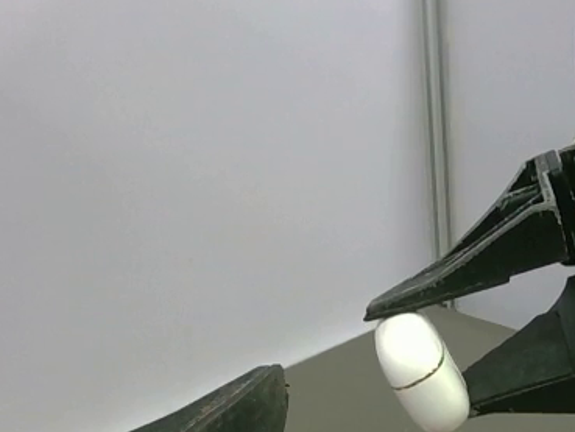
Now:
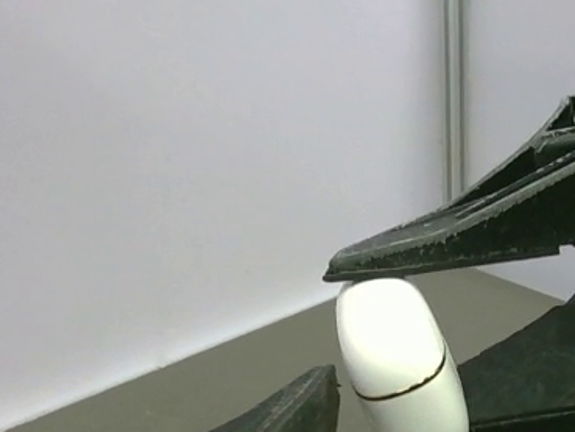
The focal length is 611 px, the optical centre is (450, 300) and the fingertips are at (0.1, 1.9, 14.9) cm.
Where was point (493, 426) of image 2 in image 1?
[490, 402]
